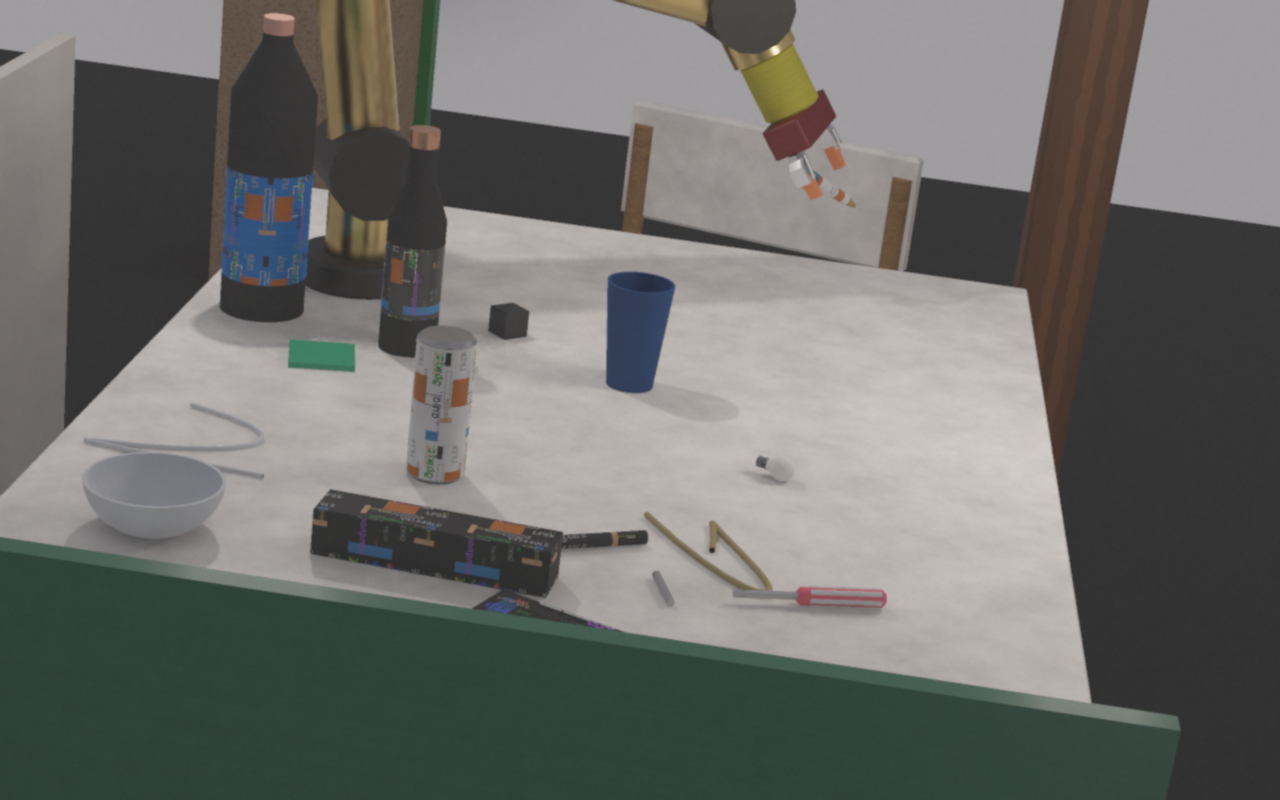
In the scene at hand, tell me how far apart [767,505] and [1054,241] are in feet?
4.275

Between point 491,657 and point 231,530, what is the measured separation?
478 millimetres

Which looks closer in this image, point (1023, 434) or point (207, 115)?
point (1023, 434)

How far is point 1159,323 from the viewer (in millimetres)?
5481

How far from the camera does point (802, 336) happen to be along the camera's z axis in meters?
2.579

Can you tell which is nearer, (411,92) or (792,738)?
(792,738)

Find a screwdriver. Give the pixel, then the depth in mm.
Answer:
(824, 596), 1920 mm

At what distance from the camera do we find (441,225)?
2337mm

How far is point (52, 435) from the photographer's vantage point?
9.913 ft

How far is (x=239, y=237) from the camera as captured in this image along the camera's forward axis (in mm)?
2394

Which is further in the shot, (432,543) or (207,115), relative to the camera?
(207,115)

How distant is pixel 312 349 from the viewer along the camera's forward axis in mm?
2345

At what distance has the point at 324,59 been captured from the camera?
246.7 centimetres

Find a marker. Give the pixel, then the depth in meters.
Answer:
(605, 539), 1.984 meters

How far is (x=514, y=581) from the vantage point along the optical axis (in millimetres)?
1884

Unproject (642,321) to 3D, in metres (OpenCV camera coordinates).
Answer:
(0.002, -0.078, 2.315)

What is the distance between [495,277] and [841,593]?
853mm

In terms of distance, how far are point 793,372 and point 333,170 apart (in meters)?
0.531

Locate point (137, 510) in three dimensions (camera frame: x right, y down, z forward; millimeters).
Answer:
(-400, 88, 1860)
